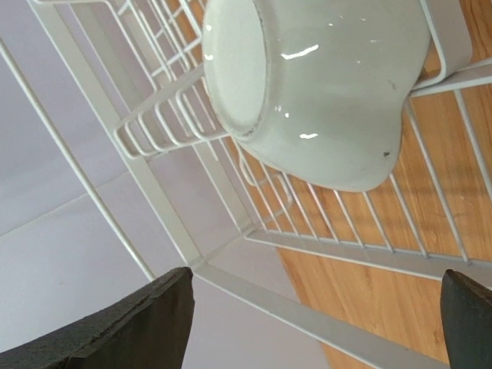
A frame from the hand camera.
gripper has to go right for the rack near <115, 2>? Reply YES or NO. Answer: NO
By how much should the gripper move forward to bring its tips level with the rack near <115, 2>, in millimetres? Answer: 265 millimetres
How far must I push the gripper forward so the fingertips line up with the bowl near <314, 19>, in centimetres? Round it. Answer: 4 centimetres
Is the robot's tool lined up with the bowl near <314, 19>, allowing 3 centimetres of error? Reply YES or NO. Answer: NO
